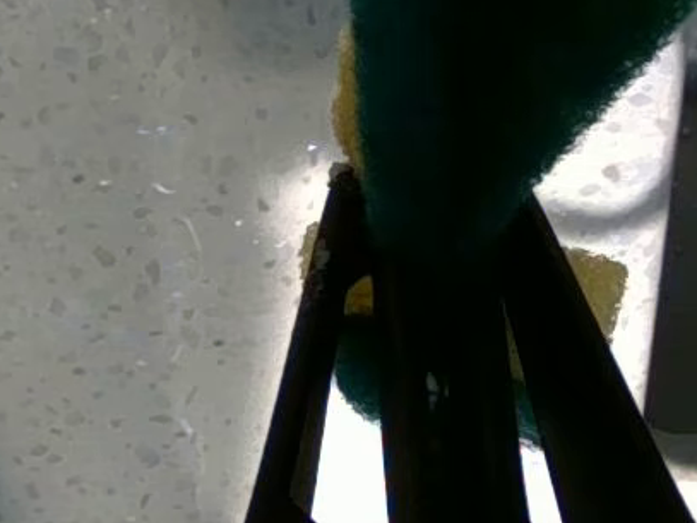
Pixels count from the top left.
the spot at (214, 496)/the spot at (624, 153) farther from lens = The spot at (214, 496)
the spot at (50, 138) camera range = 21.5 cm
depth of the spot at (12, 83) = 20.9 cm
